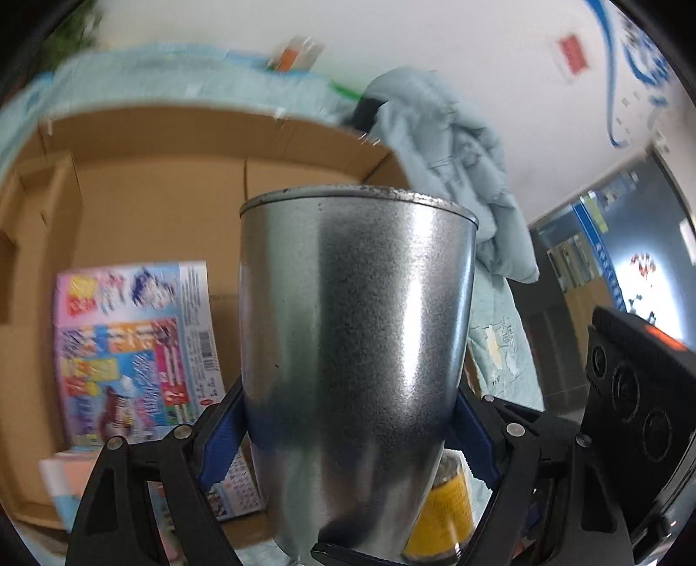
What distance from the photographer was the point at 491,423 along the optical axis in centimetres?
7.1

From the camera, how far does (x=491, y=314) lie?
52.4 centimetres

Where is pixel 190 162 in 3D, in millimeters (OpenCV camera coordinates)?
(-195, -172, 258)

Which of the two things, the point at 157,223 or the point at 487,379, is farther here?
the point at 487,379

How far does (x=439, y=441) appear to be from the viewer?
0.081m

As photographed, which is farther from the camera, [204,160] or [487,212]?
[487,212]

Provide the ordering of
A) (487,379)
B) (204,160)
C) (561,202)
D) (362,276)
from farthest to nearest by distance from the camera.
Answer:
(561,202)
(487,379)
(204,160)
(362,276)

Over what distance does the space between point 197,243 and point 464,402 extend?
0.264 metres

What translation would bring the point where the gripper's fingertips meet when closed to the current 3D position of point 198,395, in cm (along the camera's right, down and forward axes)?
(-10.8, 3.3, 3.4)

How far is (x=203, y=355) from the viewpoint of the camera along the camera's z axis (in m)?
0.177

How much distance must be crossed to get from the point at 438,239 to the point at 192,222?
0.867 ft

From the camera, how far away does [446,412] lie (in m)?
0.081

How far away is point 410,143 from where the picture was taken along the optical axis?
15.54 inches

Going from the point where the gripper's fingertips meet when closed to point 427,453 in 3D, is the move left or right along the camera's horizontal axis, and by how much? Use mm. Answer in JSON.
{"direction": "right", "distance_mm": 27}

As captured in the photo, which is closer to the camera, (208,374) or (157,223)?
(208,374)

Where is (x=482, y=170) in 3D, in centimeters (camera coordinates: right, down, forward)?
(25.6, -24.8, 42.0)

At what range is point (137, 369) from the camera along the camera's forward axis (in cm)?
14.3

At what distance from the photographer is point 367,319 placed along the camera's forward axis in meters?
0.065

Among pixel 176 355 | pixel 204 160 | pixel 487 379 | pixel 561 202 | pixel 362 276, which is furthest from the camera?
pixel 561 202

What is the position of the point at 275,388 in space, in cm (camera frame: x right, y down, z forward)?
(-2.1, 2.5, 7.1)

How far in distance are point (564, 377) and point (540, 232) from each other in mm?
1467

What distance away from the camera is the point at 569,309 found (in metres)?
1.920

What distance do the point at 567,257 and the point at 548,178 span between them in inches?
37.86

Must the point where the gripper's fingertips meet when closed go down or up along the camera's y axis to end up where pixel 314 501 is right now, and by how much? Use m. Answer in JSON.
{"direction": "down", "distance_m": 0.031}

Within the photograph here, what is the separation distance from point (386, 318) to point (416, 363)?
1.6 centimetres

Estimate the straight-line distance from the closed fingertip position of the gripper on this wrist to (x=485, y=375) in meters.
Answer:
0.393

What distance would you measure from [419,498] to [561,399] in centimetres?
295.6
